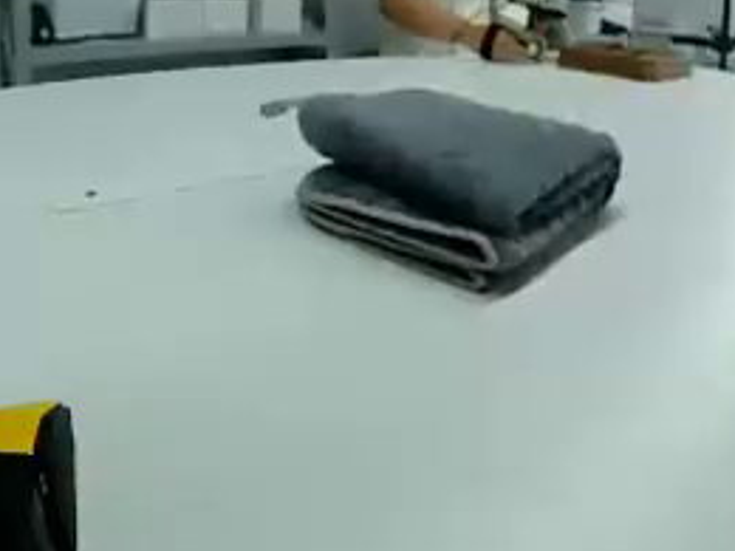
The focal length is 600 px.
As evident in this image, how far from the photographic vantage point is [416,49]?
153.7cm

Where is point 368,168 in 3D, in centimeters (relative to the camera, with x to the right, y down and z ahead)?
(0.1, -6.7, 37.0)

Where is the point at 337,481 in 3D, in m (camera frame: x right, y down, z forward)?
(-0.010, 0.068, 0.188)

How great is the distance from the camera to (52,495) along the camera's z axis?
0.309 feet

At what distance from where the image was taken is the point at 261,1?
8.143 ft

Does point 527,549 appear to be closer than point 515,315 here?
Yes

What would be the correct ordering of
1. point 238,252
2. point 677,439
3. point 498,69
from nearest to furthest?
point 677,439 < point 238,252 < point 498,69

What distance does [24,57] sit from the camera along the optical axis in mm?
1734

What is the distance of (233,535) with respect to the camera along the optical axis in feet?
0.538

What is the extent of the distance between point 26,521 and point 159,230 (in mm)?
307

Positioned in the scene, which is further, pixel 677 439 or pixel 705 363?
pixel 705 363

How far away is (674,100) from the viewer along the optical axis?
973 millimetres

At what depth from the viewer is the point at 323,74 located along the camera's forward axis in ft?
3.395

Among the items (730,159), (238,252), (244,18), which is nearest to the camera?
(238,252)

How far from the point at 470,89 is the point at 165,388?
83.6cm

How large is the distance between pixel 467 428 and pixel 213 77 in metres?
0.893

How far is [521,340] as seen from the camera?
0.268 metres

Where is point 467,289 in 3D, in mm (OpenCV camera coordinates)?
(52, 8, 312)

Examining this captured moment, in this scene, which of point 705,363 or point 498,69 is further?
point 498,69

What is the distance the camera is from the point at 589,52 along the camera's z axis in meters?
1.302

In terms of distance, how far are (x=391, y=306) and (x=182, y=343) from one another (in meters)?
0.102

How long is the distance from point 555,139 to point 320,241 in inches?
6.36

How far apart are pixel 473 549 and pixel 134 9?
2.449 m
